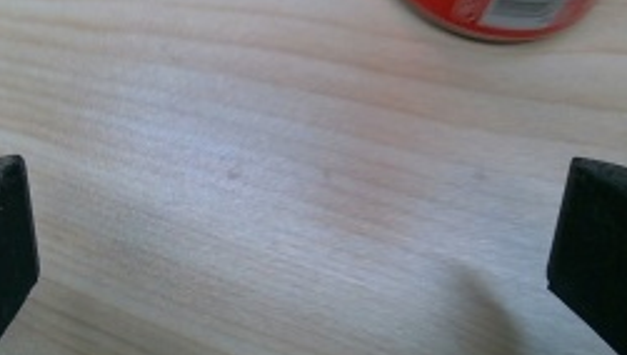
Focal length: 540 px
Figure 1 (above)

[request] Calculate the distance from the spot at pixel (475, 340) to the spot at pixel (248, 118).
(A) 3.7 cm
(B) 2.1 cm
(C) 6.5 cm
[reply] (C)
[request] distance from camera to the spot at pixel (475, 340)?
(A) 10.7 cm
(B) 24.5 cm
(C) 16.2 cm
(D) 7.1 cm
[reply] (A)
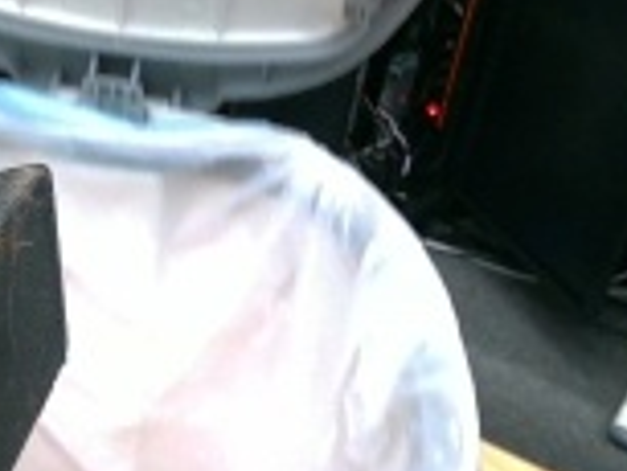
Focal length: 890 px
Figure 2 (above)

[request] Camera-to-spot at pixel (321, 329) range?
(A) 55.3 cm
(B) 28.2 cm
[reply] (B)
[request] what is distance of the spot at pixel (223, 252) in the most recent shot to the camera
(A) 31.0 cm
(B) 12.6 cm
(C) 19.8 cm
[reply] (A)
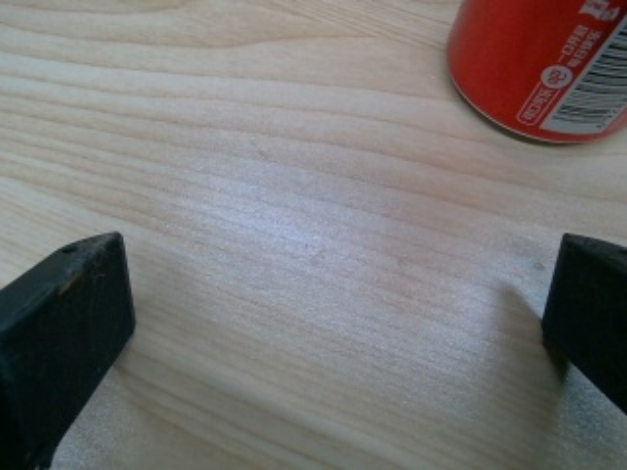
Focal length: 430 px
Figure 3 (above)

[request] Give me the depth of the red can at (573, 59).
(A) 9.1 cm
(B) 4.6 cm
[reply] (A)
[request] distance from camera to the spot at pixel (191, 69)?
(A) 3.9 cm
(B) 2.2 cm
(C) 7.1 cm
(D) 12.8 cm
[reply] (D)
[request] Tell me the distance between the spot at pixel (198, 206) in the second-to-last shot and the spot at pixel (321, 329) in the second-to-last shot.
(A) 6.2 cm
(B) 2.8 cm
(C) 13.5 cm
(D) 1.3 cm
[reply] (A)
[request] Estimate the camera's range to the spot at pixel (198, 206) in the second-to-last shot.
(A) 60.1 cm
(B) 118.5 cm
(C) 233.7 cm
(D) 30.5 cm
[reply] (D)
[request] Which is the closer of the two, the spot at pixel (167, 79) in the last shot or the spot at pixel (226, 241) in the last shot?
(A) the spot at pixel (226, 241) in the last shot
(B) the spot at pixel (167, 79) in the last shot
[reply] (A)
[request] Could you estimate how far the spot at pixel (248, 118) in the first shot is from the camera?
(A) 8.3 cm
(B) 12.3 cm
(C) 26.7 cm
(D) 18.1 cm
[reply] (B)
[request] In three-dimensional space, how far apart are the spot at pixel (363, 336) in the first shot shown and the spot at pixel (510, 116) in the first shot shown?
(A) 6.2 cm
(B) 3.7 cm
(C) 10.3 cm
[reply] (A)
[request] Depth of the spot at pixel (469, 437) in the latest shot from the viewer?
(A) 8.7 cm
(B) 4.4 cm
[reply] (A)
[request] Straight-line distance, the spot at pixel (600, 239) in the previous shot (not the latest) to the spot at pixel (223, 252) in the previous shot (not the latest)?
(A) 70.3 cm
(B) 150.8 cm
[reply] (B)
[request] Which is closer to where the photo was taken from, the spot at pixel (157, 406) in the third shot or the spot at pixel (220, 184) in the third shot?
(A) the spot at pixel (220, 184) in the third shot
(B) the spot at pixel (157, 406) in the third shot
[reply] (B)
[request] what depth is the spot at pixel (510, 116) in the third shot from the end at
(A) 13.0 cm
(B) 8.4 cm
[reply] (A)
